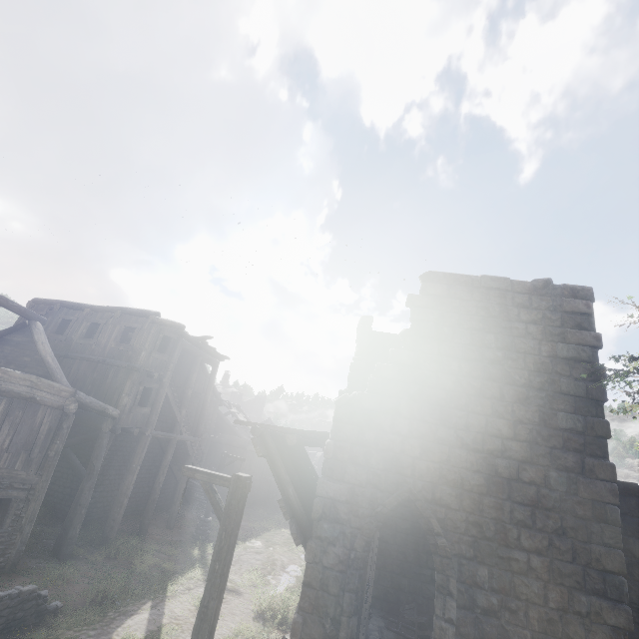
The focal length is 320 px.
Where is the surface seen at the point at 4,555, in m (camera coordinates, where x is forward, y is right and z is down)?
(10.45, -10.31, 7.73)

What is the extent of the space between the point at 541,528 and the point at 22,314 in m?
19.9

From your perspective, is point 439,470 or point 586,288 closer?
point 439,470

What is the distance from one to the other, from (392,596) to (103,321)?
707 inches

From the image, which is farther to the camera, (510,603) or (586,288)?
(586,288)

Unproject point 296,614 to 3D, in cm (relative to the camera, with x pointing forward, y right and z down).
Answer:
(646, -47, 596)

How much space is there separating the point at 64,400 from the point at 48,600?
6.05 m

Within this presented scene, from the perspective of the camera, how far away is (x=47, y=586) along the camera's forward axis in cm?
1029

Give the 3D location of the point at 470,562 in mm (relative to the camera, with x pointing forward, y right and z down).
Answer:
(6438, 3048, 4899)

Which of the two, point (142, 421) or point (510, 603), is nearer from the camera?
point (510, 603)

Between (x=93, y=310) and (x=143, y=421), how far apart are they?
6863 mm

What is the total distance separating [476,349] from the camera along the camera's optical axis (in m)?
8.01

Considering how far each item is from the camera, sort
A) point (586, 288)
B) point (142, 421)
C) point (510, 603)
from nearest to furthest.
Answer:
point (510, 603), point (586, 288), point (142, 421)

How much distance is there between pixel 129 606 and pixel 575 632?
11.9m

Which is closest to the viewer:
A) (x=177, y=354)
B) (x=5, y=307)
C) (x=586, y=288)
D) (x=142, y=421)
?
(x=586, y=288)

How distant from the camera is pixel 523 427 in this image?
7.23m

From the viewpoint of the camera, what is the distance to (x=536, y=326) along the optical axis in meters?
8.05

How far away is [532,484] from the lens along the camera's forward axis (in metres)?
6.80

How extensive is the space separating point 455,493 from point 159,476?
1670cm

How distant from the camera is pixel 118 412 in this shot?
1423cm

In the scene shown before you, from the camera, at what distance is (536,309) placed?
8.22m

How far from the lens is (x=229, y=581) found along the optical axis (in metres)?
13.7

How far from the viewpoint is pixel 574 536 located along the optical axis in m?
6.39
